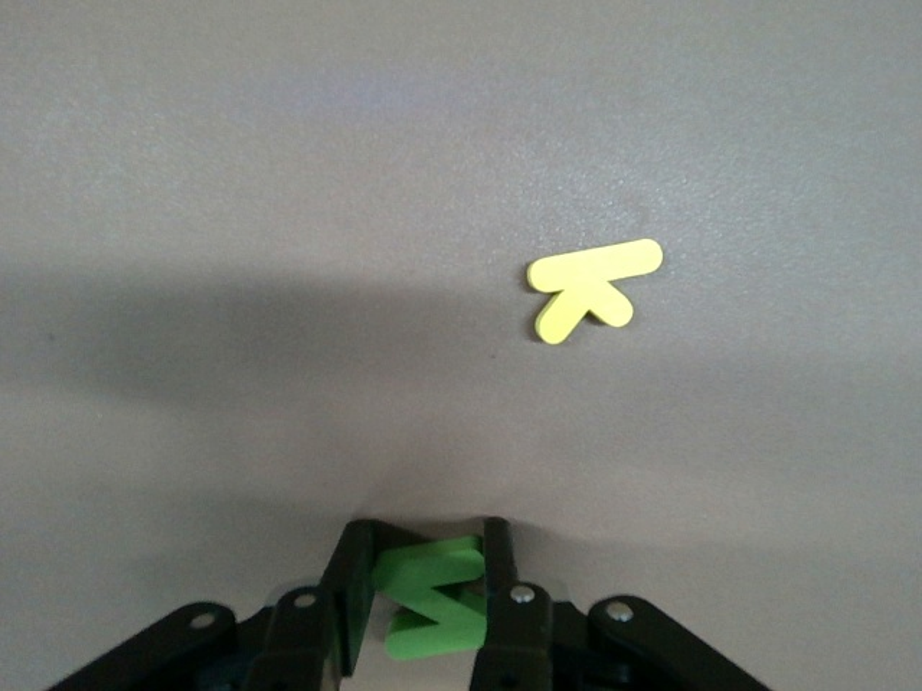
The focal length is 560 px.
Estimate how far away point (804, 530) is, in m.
0.16
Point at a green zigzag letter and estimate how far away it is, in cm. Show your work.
Pixel: (440, 625)
Opposite edges: (424, 545), (443, 652)
Size in pixels = √((443 - 424)² + (652 - 545)²) = 109 px
Actual size ≈ 3.0 cm
Distance = focal length · actual size / size in pixels = 560 · 3.0 / 109 = 15.4 cm
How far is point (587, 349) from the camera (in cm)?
15.0
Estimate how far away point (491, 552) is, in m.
0.14
